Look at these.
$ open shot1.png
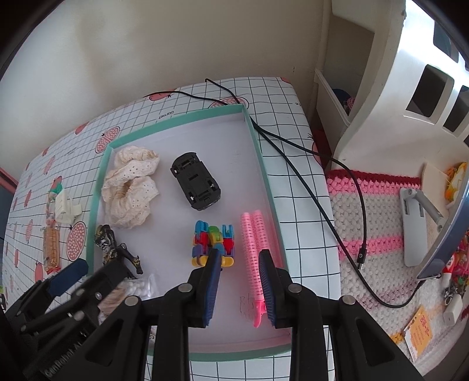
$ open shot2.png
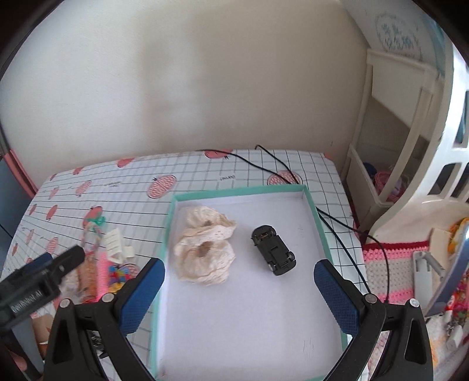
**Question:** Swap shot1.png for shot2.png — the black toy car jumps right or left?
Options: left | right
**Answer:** right

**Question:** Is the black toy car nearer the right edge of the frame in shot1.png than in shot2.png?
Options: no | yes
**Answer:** no

